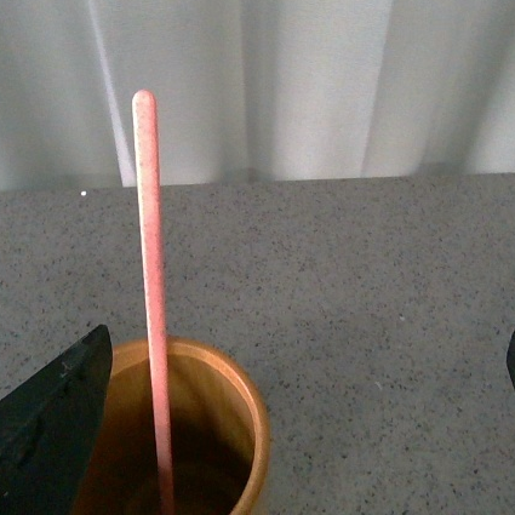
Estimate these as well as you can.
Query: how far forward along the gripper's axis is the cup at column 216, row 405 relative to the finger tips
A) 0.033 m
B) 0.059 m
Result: B)
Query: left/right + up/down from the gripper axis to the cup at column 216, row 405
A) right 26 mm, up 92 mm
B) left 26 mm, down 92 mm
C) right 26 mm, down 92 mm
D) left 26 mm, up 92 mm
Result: B)
